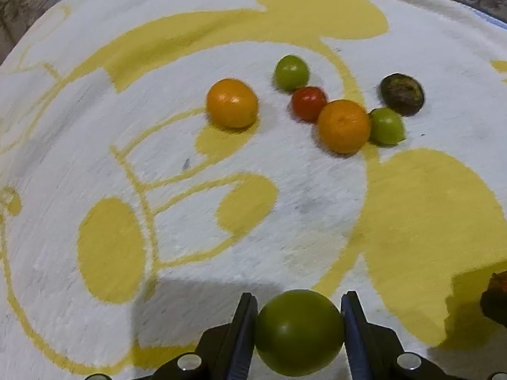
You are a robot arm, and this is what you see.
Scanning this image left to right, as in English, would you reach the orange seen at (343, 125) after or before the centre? After
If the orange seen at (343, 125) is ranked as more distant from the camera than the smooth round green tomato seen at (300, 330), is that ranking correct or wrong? Correct
